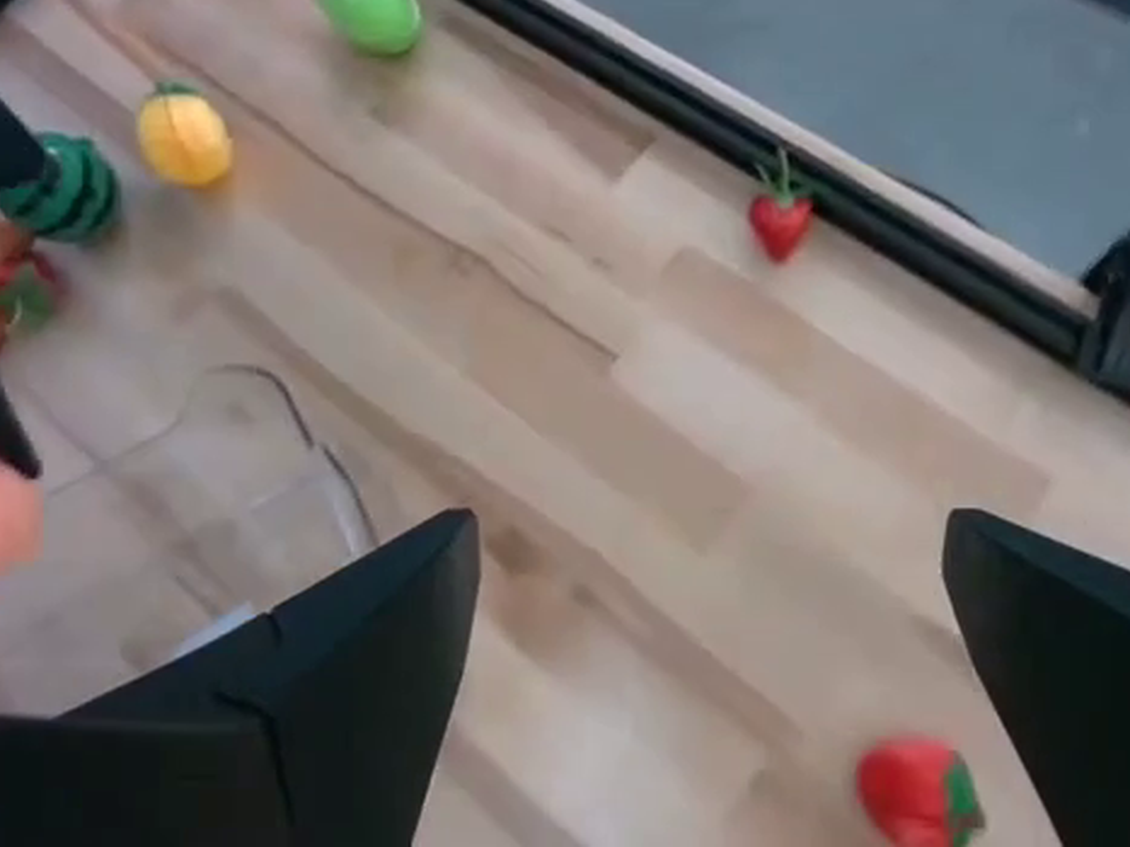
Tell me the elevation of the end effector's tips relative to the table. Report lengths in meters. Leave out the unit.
0.274

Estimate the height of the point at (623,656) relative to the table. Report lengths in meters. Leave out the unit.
0.000

